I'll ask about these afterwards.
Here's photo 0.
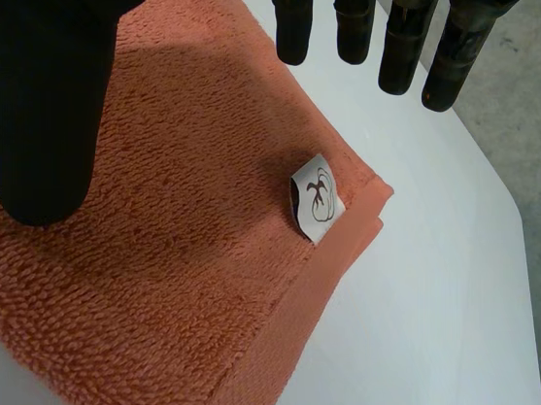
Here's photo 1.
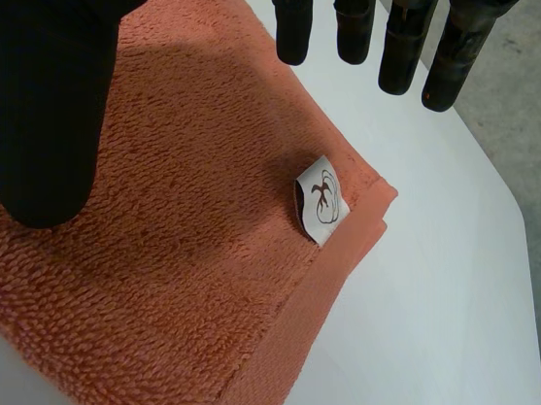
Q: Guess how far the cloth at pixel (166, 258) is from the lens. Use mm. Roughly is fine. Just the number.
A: 120
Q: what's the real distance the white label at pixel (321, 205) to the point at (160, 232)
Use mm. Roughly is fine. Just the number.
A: 85
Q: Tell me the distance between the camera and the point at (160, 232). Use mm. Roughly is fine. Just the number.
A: 123
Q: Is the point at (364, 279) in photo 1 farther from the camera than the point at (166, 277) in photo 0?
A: yes
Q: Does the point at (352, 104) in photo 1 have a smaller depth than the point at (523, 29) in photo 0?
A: yes
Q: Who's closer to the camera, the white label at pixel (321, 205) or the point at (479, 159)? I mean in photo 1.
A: white label at pixel (321, 205)
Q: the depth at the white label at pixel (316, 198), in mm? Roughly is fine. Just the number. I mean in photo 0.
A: 181
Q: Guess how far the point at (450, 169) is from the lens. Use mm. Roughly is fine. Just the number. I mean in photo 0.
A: 418
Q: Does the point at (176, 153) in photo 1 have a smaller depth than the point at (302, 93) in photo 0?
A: yes
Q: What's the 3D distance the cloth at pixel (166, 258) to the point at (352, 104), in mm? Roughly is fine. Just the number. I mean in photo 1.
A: 227
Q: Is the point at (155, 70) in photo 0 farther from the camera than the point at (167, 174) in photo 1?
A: yes
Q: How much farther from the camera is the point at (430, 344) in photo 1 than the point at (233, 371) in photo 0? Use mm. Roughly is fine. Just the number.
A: 114
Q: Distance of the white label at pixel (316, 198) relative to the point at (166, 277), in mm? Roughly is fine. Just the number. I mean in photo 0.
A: 86
